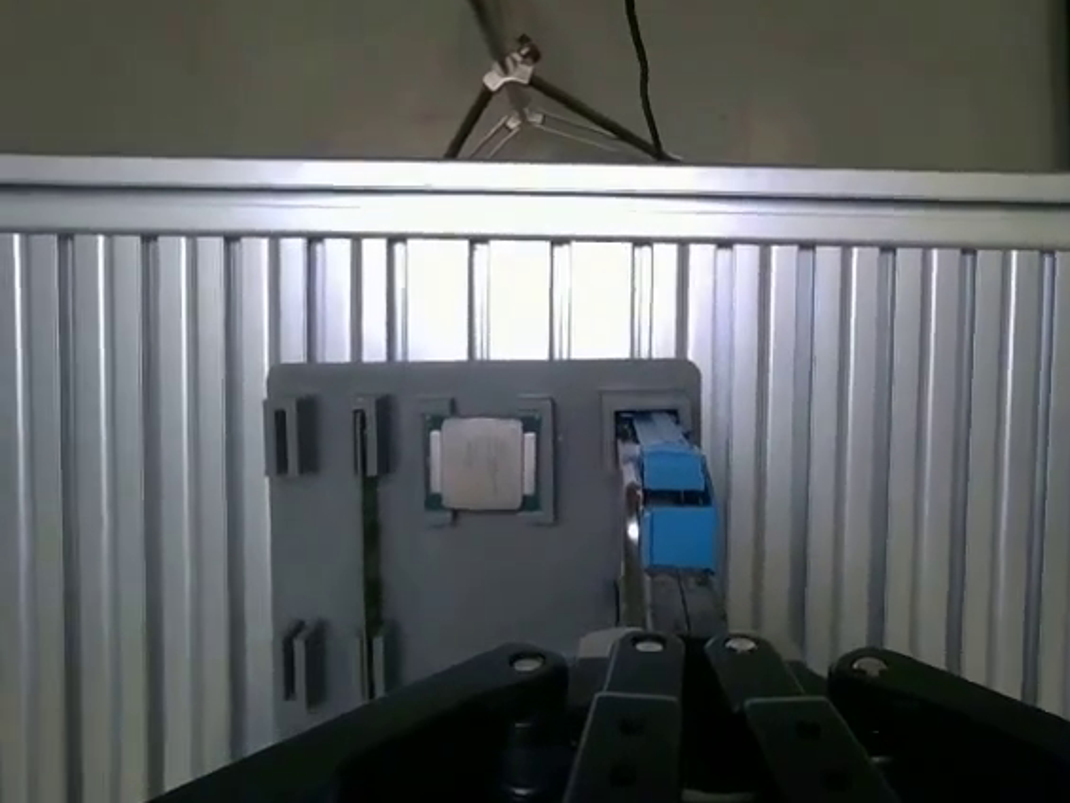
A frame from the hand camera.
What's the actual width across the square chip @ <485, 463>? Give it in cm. 5.0
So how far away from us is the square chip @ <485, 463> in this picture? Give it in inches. 13.5
